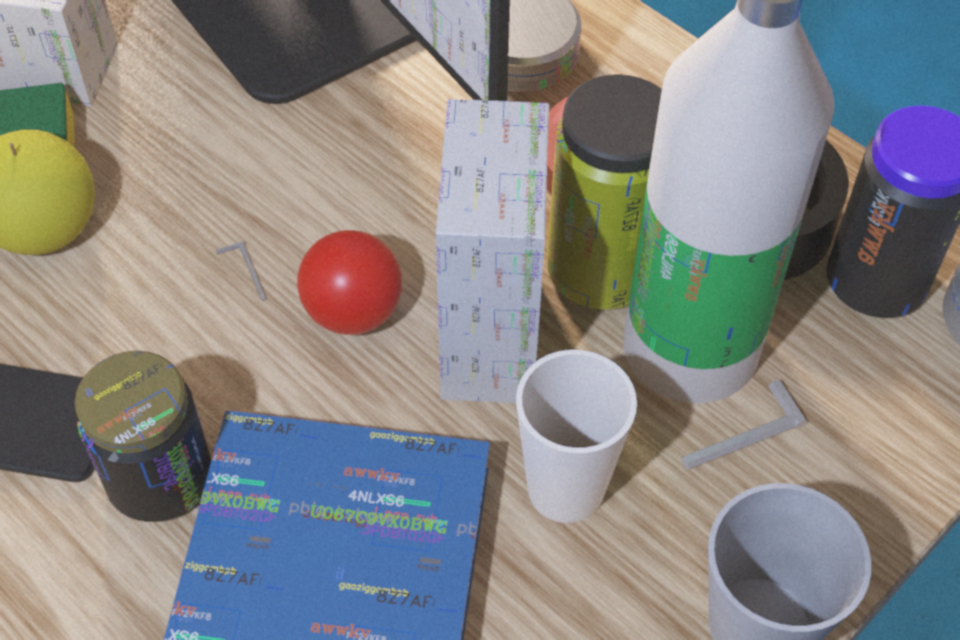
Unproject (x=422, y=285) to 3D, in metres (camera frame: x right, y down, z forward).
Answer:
(-0.038, -0.023, 0.970)

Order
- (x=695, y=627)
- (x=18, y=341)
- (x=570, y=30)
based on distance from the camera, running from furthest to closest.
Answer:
1. (x=570, y=30)
2. (x=18, y=341)
3. (x=695, y=627)

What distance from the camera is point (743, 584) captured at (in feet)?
2.78

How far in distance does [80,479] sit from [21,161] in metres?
0.21

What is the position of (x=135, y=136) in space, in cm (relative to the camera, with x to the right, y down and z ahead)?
(-24.5, -13.1, 104.1)

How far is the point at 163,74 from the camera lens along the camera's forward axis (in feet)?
3.53

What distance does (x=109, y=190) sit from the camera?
101.3 centimetres

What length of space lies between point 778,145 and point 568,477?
0.22 m

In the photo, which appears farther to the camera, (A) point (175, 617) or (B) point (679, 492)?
(B) point (679, 492)

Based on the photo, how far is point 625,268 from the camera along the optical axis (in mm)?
917

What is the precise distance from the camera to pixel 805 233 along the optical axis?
93.6cm

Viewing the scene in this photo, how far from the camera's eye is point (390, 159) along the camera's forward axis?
1031 mm

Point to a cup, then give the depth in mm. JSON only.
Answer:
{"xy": [572, 418], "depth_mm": 863}

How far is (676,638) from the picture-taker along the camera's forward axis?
83.2 centimetres

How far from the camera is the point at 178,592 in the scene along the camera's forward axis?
0.81 metres

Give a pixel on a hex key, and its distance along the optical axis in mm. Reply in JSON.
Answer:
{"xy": [248, 264], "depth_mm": 974}

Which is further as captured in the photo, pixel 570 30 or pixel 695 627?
pixel 570 30

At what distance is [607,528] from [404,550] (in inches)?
4.99

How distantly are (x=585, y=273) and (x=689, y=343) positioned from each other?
3.64 inches
